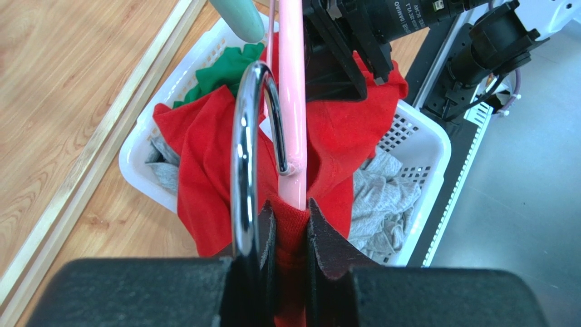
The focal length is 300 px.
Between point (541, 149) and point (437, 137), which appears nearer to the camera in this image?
point (437, 137)

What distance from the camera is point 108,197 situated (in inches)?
16.05

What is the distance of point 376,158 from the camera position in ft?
1.278

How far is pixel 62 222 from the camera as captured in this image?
36.8cm

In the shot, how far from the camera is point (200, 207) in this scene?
29.7 cm

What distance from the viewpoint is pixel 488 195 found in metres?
0.484

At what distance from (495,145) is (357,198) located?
32.8cm

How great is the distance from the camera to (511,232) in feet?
1.565

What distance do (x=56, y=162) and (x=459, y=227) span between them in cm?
60.7

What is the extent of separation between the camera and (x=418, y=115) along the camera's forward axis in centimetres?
38.6

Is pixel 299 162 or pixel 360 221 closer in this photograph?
pixel 299 162

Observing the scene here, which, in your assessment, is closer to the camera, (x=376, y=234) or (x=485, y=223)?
(x=376, y=234)

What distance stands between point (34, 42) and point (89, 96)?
11.8 centimetres

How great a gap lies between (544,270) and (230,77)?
1.862 feet

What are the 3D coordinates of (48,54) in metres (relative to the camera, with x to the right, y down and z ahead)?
(-0.366, -0.166, 0.434)

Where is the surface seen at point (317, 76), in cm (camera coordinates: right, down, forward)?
(1.8, -7.3, 23.9)

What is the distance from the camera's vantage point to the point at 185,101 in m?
0.355

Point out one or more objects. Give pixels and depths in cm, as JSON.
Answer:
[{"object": "green garment", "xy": [228, 71], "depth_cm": 34.6}, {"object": "grey garment", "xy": [382, 198], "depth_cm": 34.4}, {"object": "metal hook", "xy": [244, 150], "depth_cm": 6.6}]
